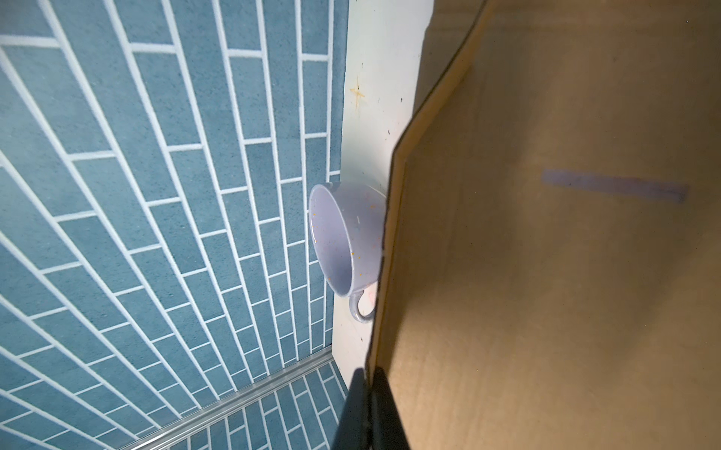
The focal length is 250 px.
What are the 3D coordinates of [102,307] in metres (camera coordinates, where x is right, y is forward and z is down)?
(-0.378, 0.361, 0.095)

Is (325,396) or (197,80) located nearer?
(197,80)

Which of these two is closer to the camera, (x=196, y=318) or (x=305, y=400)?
(x=196, y=318)

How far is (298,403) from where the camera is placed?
691 millimetres

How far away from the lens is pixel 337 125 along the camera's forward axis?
39.1cm

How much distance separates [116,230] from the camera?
316 mm

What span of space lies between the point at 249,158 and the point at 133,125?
0.119m

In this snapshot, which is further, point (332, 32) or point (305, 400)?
point (305, 400)

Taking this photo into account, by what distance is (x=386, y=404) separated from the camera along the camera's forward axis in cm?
7.5

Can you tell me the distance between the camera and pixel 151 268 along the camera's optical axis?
36.7 cm

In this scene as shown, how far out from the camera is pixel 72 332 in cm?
36.0

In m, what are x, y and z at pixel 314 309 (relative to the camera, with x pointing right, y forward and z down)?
(-0.133, 0.643, 0.177)

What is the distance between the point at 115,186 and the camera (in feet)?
0.955

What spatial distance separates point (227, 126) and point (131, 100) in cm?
8.7

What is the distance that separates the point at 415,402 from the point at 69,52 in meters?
0.381

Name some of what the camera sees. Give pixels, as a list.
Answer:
- cardboard (546, 273)

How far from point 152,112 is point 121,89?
0.027 metres

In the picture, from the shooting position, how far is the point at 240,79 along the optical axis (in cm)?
29.5
